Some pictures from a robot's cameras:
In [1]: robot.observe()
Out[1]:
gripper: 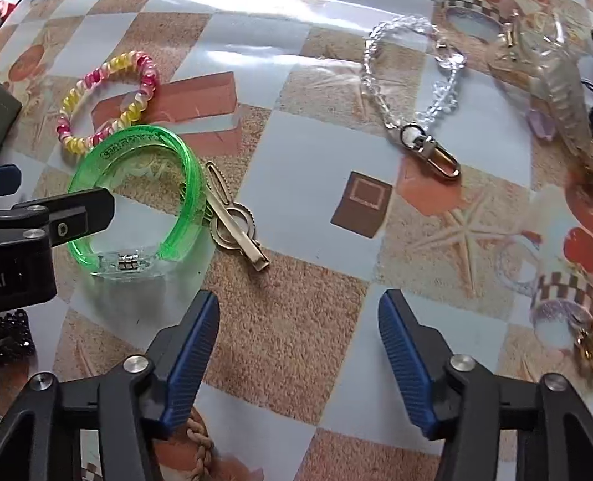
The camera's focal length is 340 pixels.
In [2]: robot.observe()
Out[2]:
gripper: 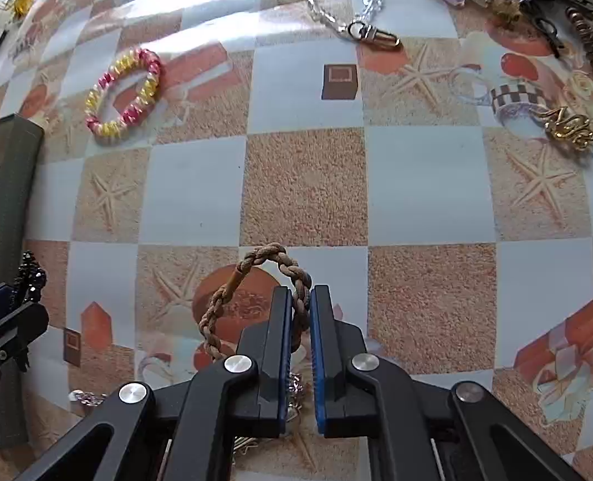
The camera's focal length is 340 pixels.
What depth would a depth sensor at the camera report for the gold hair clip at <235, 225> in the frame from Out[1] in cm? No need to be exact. Maybe 14 cm.
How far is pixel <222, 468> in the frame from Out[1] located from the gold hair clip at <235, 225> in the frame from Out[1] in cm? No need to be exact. 11 cm
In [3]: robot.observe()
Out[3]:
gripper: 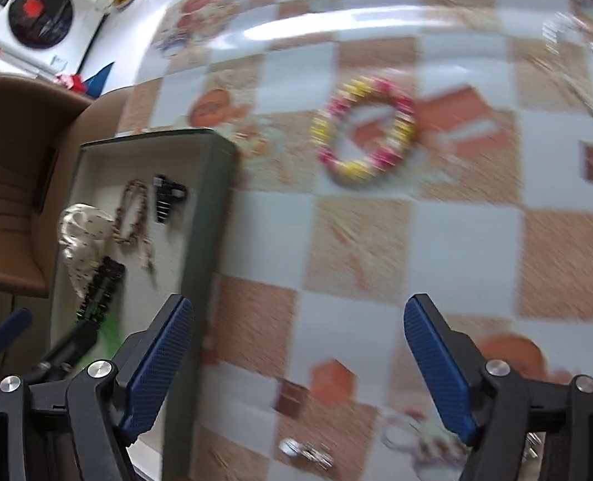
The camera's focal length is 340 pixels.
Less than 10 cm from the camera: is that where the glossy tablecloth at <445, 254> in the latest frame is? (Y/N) N
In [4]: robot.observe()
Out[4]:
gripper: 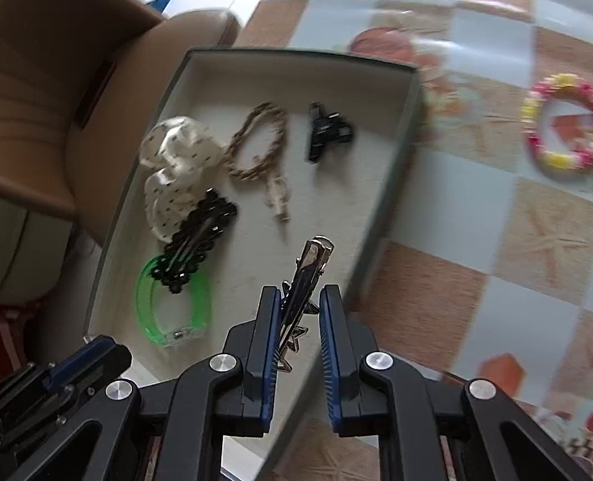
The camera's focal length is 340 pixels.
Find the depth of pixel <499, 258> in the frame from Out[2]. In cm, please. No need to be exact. 15 cm or so.
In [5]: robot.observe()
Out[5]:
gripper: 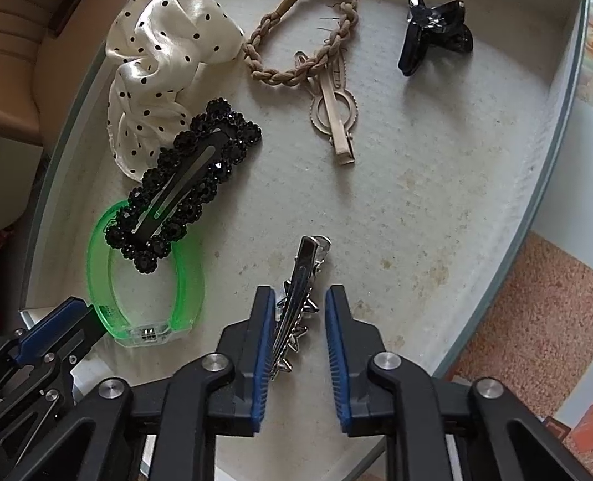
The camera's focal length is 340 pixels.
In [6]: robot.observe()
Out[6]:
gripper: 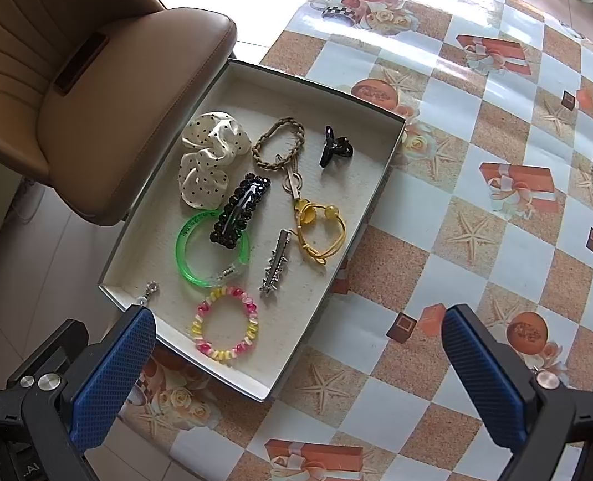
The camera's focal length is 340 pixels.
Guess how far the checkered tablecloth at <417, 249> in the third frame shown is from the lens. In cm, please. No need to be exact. Estimated at 19 cm.
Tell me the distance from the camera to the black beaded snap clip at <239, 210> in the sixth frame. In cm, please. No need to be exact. That's 32 cm.
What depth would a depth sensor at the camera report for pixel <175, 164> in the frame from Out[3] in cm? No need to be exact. Maybe 28 cm.
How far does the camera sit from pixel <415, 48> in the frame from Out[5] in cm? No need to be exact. Depth: 11 cm.
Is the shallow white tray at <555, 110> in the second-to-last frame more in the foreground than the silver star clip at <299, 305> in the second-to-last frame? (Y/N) Y
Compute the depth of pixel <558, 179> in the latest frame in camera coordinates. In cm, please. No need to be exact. Close to 29 cm.
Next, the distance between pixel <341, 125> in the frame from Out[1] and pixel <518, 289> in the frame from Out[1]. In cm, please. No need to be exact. That's roughly 11 cm.
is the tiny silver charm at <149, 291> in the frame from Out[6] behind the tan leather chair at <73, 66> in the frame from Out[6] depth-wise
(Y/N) N
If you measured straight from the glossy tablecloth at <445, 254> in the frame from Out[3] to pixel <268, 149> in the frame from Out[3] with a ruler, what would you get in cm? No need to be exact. About 15 cm, straight-line.
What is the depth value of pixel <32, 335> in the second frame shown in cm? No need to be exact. Depth: 14 cm.
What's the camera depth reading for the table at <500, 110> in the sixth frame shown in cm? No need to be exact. 32 cm, roughly.
